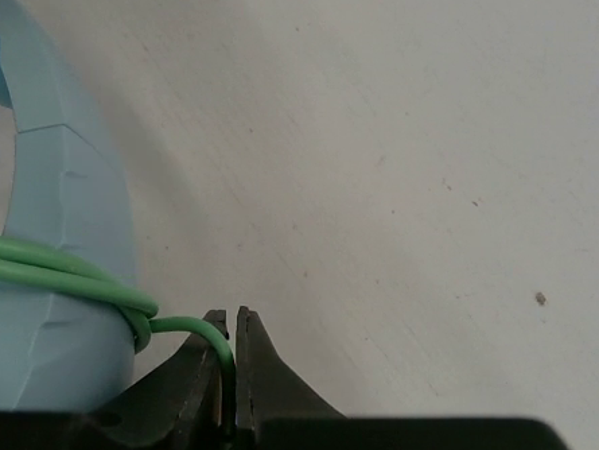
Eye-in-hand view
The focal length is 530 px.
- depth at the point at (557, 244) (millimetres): 279
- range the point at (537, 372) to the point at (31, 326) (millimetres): 236
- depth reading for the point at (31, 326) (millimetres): 81
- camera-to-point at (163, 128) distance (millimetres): 241
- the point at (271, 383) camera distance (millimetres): 91
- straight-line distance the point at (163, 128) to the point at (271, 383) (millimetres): 175
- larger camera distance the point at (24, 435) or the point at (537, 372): point at (537, 372)
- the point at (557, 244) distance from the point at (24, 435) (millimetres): 289
